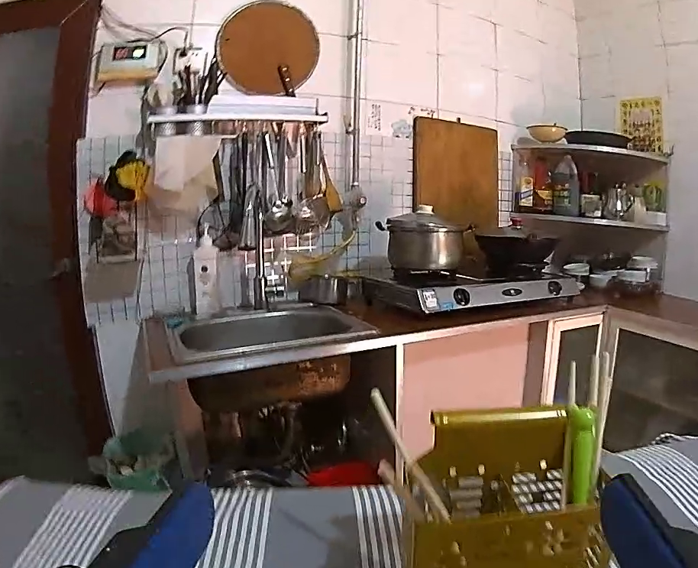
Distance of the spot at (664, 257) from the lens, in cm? The depth is 184.1 centimeters.
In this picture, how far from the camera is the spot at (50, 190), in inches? 50.2 inches, roughly.
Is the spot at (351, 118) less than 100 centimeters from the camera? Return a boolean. false
